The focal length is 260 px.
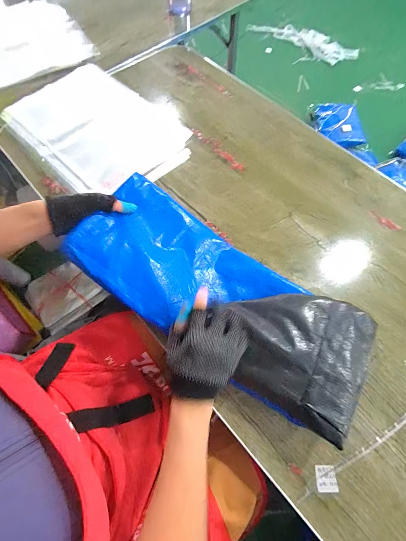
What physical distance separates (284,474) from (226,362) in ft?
0.603

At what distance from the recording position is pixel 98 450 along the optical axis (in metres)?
0.356

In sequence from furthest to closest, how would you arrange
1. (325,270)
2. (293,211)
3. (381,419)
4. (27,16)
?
(27,16) → (293,211) → (325,270) → (381,419)

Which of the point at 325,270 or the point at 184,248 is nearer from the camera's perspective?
the point at 184,248

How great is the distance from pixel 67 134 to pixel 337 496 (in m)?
0.838

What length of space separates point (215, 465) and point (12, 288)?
0.879m

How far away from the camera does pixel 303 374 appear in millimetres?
347

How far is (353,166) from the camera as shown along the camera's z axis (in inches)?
23.09

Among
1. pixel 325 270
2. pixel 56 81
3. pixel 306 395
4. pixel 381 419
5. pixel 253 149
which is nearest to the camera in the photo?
pixel 306 395

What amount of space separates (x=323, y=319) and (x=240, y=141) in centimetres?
45.1

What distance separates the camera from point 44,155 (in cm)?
57.7

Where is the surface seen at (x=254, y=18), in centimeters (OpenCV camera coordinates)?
(35.5, -174.5, 179.4)

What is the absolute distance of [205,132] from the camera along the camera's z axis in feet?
2.045

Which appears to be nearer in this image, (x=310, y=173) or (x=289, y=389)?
(x=289, y=389)

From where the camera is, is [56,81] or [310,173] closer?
[310,173]

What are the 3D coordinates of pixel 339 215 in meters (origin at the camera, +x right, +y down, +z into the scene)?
(0.279, -0.114, 0.531)

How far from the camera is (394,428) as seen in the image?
0.376m

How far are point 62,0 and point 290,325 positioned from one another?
3.719 feet

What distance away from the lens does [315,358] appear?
35.7cm

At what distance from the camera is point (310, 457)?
36.3cm

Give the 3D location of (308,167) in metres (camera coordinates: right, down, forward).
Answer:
(0.240, -0.234, 0.587)

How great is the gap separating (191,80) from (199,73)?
0.032 meters

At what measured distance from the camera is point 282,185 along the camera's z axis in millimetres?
559
